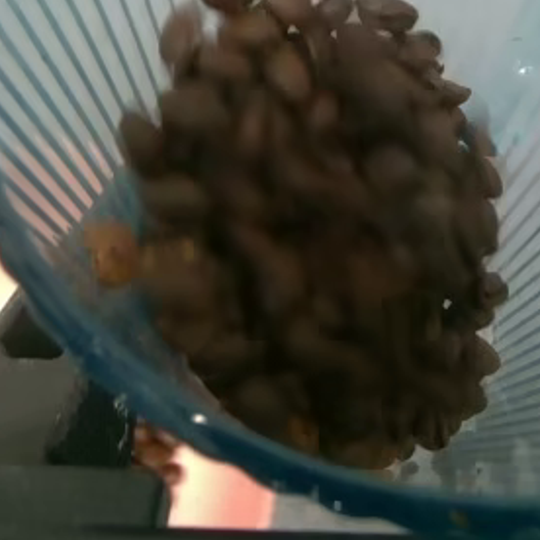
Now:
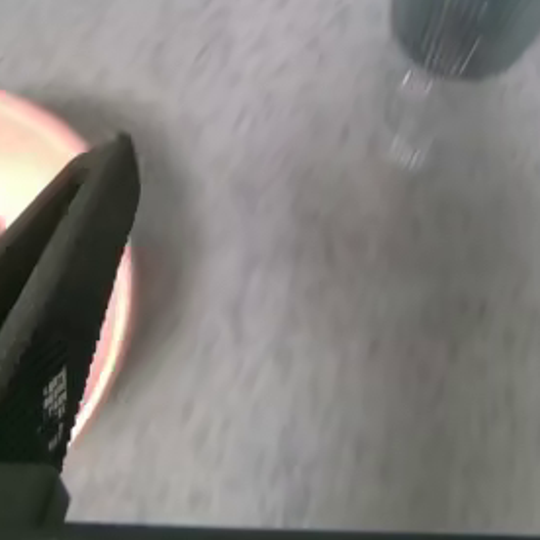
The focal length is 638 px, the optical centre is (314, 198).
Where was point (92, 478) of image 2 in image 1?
out of view
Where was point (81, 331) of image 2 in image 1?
on the gripper
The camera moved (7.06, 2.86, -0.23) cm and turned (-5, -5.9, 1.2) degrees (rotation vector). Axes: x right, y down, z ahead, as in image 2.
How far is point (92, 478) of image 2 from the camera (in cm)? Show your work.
Match in image 1: out of view, so can't triangulate
Depth by eye ≈ 25.0 cm
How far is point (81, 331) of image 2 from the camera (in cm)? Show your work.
Match in image 1: it moves with the camera, so can't triangulate
Depth by eye ≈ 9.3 cm
